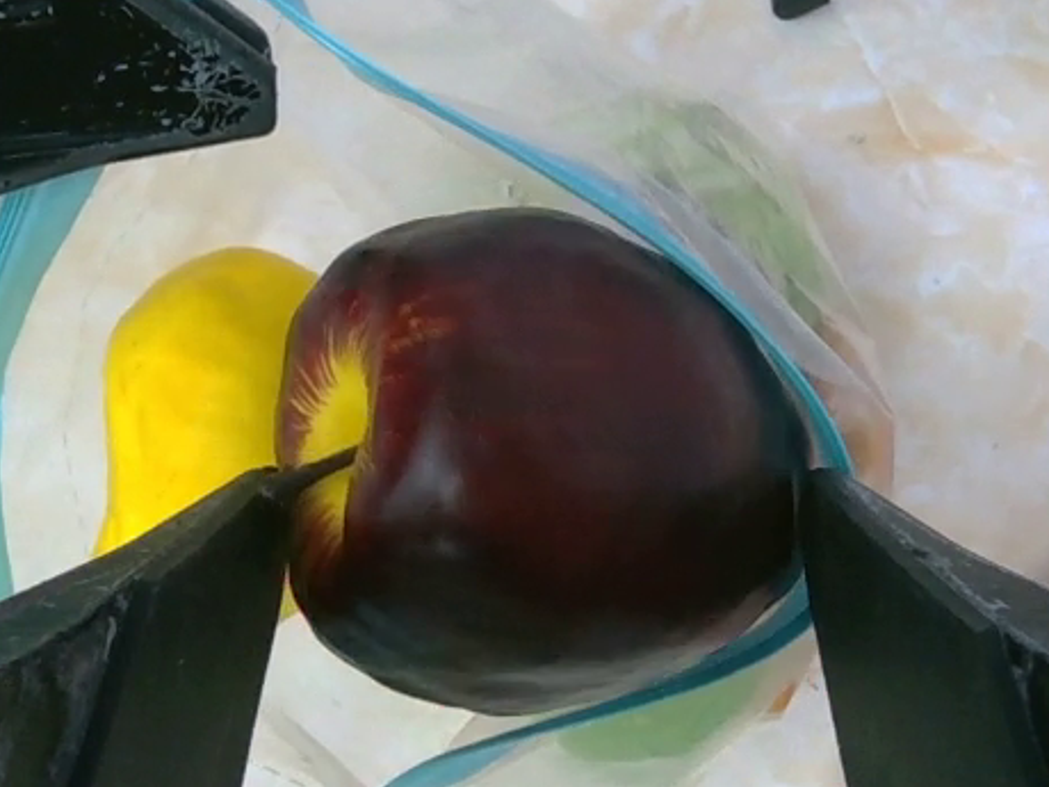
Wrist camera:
- Were the dark red apple at (541, 548) swapped with the yellow fruit at (192, 368), would the dark red apple at (541, 548) move toward the right side of the frame? Format: JSON
- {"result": "no"}
- If a wiper moved rightward across the whole photo, which would it pass later, the yellow fruit at (192, 368) or the dark red apple at (541, 548)? Format: JSON
- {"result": "the dark red apple"}
